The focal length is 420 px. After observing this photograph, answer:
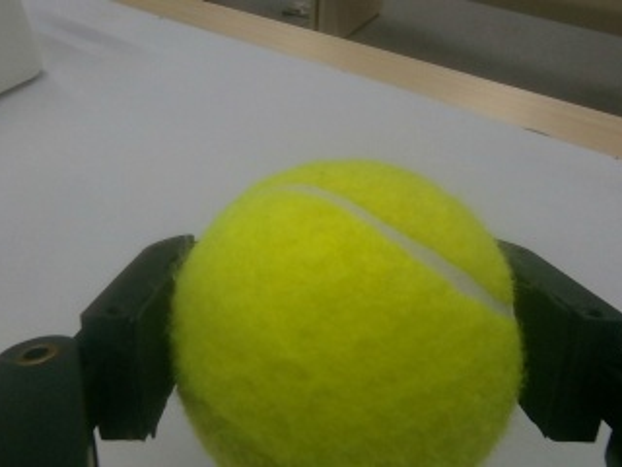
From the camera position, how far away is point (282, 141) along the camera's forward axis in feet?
0.92

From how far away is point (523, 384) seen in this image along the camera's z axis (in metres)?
0.08

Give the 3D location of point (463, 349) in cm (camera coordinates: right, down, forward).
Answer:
(2.4, 1.8, 6.6)

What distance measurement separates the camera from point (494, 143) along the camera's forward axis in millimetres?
291

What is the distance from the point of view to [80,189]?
24.2 centimetres

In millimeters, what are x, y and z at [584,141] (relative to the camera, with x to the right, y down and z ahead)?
(207, -70, 327)

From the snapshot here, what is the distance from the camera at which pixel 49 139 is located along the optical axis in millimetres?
271

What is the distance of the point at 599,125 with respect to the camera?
1.122ft

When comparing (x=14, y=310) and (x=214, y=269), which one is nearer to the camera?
(x=214, y=269)

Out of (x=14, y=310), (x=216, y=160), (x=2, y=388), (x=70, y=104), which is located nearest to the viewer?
(x=2, y=388)

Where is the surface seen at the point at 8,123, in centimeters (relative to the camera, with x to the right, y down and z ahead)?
(-20.7, -7.5, 27.9)

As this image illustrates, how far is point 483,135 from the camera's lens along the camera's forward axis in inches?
11.66

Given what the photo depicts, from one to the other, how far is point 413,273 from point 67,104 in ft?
1.04

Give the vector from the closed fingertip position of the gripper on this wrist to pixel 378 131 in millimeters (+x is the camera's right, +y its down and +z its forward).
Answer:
(41, -77, 180)

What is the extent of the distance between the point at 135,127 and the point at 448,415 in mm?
278

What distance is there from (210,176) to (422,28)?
2.06m

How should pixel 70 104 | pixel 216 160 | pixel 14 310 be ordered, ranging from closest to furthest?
pixel 14 310 → pixel 216 160 → pixel 70 104

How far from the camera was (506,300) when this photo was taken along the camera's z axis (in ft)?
0.24

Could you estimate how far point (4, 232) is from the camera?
21.9 centimetres

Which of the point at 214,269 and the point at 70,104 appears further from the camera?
the point at 70,104

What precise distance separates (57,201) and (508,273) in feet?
0.79

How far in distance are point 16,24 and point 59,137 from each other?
0.307 ft

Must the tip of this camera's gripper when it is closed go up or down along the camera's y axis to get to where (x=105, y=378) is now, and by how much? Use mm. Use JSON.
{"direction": "down", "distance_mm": 17}

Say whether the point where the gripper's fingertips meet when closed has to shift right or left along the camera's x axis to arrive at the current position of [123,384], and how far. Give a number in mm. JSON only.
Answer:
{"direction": "left", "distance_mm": 34}

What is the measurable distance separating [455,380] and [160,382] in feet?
0.16

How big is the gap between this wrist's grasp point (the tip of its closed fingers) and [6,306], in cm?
16.9

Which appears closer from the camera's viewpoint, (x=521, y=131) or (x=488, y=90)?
(x=521, y=131)
